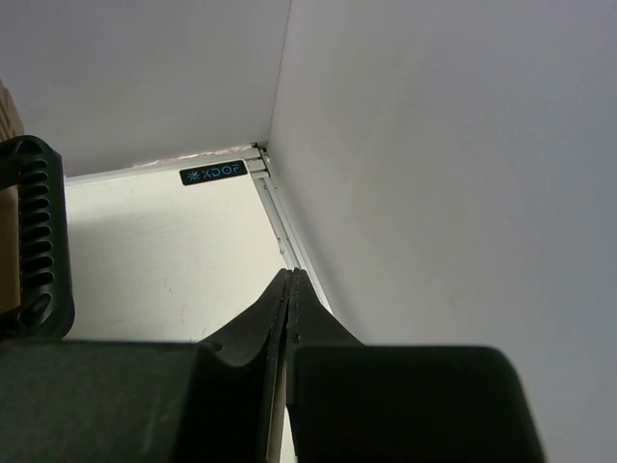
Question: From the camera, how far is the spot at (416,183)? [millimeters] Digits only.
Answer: 353

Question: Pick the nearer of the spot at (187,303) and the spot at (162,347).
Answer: spot at (162,347)

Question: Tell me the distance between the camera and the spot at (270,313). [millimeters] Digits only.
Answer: 99

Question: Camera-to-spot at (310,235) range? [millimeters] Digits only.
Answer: 615

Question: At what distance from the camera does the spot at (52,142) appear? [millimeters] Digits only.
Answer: 543

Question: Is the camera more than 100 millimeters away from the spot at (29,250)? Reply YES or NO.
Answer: YES

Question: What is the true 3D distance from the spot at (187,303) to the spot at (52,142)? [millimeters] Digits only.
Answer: 308

